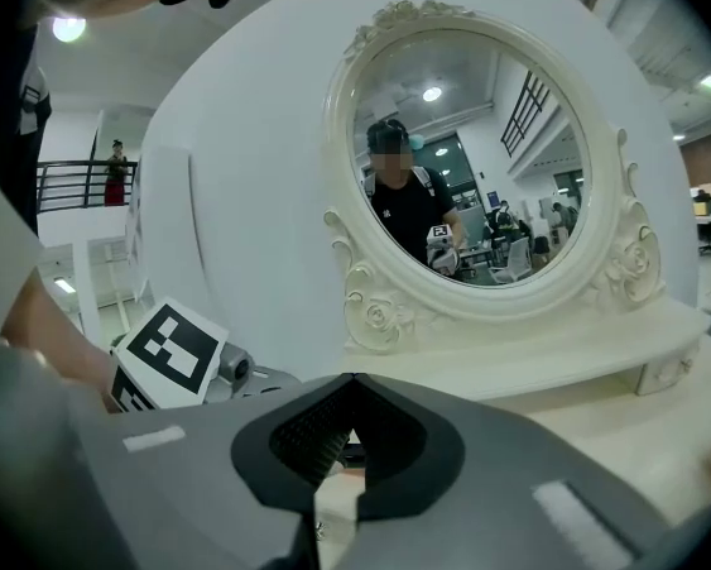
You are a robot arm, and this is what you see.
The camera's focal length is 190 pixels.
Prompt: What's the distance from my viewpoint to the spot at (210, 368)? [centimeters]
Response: Close to 11.0 cm.

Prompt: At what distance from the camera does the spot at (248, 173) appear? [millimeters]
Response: The camera is 495 mm from the spot at (248, 173).

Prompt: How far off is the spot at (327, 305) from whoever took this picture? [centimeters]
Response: About 44.7 cm from the camera.

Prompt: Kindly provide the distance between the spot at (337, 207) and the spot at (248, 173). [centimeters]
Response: approx 37.9 cm

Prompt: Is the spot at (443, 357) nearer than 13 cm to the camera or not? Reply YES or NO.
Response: NO.

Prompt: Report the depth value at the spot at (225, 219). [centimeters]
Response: I'd estimate 59.0 cm.

